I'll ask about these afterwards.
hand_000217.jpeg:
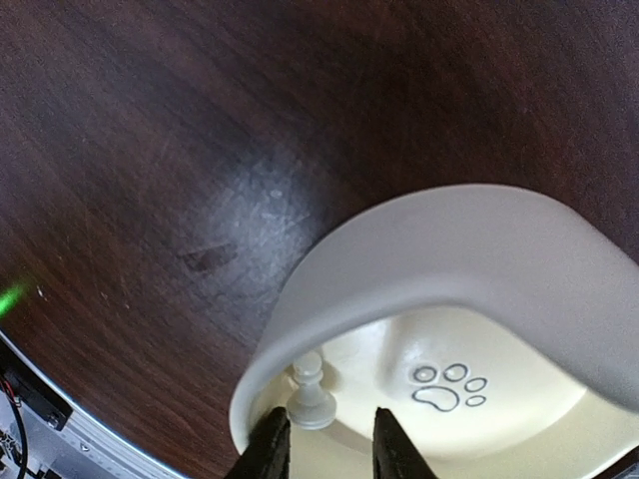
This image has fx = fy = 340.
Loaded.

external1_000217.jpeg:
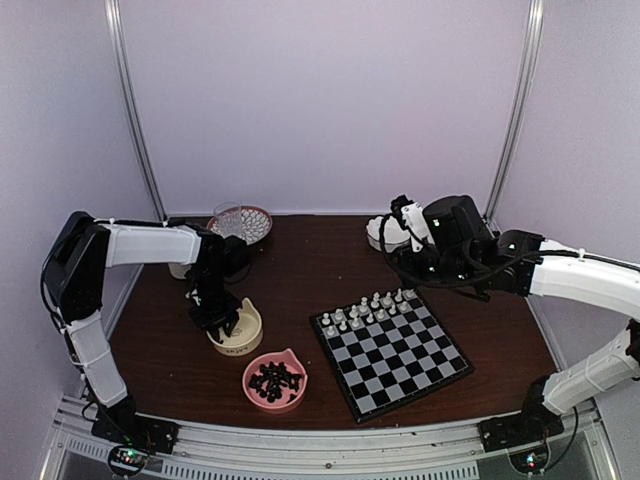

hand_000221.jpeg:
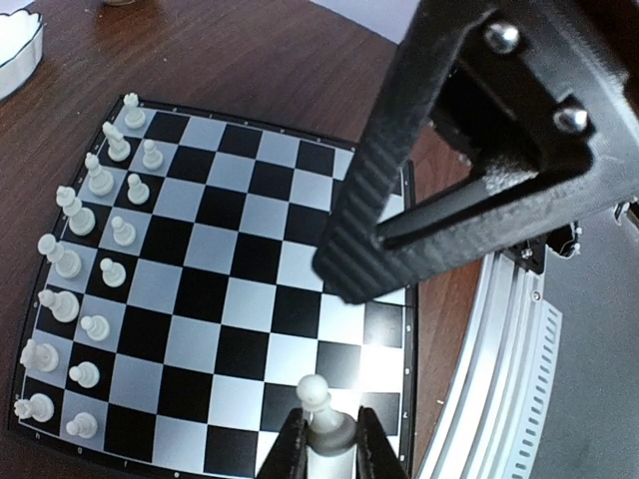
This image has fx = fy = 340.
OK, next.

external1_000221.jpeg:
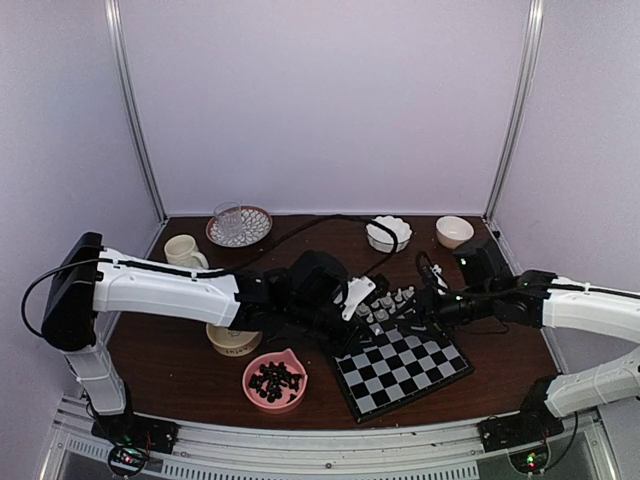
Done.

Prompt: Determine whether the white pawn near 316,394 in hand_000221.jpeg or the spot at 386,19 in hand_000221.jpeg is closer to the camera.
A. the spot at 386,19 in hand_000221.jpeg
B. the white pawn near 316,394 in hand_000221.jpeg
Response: B

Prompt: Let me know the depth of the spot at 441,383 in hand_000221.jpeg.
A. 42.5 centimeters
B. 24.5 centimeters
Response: B

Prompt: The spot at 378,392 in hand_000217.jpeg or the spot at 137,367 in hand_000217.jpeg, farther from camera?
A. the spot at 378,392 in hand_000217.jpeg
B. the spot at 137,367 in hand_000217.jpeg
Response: B

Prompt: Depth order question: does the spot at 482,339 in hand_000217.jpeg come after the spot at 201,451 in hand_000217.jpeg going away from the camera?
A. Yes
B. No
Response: B

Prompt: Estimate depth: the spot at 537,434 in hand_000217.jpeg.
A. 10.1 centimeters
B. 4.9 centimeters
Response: A

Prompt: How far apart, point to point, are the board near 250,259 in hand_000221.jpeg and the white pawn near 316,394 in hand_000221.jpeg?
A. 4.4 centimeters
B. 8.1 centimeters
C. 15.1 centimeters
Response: C

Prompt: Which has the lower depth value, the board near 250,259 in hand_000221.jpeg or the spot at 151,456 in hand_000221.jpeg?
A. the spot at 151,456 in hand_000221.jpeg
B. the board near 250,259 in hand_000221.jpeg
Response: A

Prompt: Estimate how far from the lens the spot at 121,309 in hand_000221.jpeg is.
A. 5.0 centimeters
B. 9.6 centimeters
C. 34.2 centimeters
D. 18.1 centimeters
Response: D

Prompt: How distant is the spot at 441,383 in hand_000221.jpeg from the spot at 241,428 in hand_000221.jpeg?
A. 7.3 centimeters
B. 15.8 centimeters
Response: B

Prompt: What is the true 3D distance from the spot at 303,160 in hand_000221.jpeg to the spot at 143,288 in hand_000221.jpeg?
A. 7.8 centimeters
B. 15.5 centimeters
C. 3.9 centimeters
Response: B

